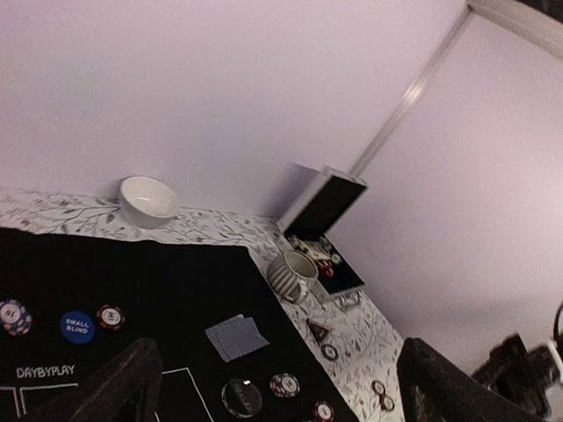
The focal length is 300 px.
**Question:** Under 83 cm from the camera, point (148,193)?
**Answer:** yes

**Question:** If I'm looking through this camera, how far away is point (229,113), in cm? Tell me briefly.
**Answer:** The estimated depth of point (229,113) from the camera is 56.7 cm.

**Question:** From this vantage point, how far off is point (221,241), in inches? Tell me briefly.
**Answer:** Relative to the camera, point (221,241) sits at a depth of 25.5 in.

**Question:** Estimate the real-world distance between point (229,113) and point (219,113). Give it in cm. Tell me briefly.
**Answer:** Going straight from point (229,113) to point (219,113) covers 2.1 cm.

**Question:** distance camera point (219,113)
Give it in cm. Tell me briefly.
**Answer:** The camera sees point (219,113) at a depth of 55.5 cm.

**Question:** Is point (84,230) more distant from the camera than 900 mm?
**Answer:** no

